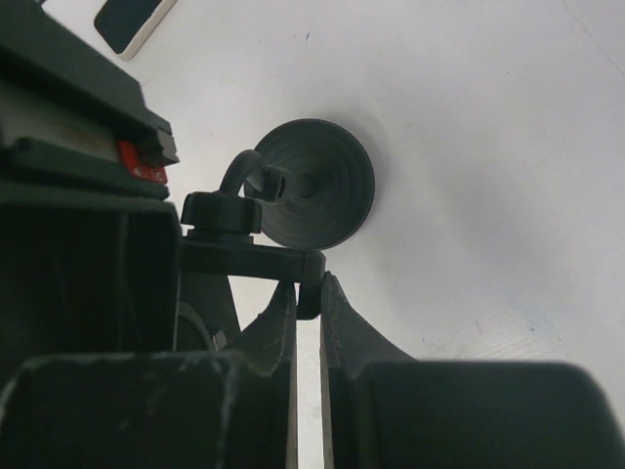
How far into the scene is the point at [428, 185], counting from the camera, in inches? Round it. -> about 12 in
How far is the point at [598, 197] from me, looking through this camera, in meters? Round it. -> about 0.27 m
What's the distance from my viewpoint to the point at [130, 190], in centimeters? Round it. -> about 8 cm
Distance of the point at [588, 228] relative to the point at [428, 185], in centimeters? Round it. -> about 12 cm
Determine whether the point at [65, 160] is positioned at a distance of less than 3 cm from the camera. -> no
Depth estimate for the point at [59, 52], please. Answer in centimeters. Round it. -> about 6 cm
